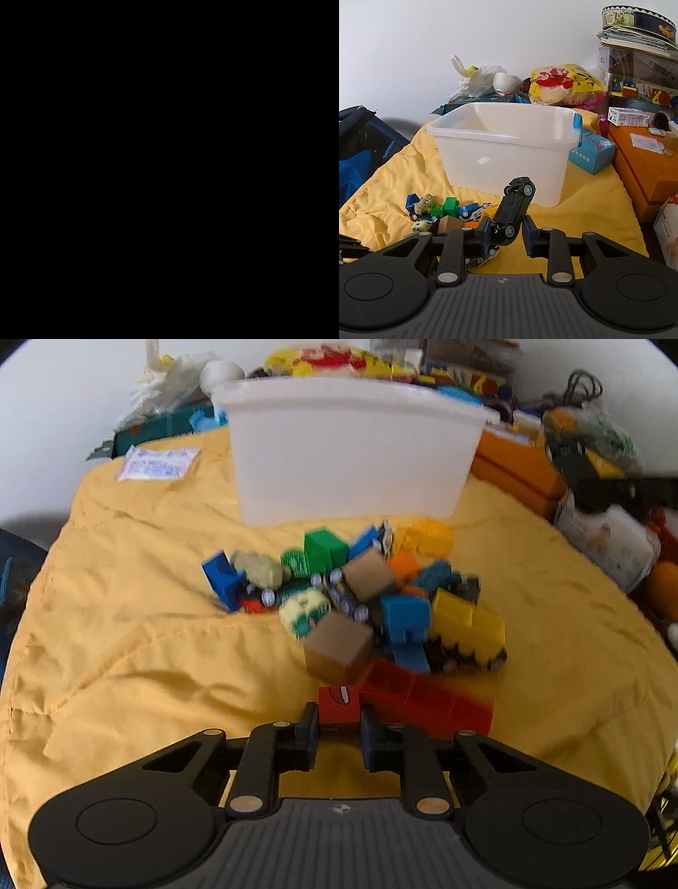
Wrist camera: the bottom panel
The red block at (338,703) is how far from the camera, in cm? 14.0 centimeters.
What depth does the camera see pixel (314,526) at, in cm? 29.4 centimeters.
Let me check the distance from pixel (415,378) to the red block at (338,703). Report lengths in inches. 26.2 inches.
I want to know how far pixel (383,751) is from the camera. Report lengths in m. 0.097 meters.
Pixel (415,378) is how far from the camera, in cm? 46.6 centimeters.
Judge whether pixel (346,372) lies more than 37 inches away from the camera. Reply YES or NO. NO.
